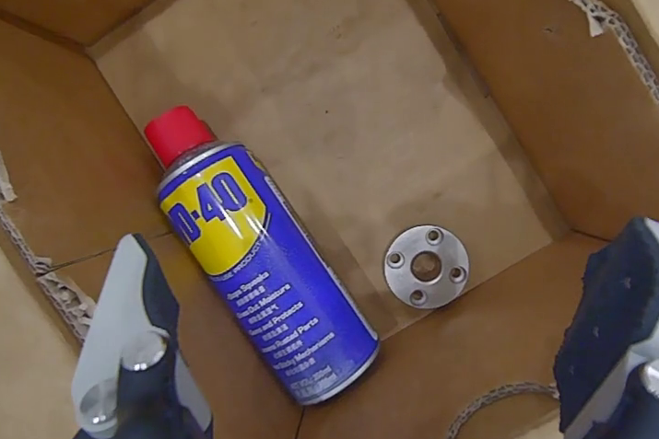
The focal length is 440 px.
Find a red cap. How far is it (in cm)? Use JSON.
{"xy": [178, 134], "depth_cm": 25.5}
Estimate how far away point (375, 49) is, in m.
0.297
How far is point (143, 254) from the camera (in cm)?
10.5
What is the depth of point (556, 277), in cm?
25.2
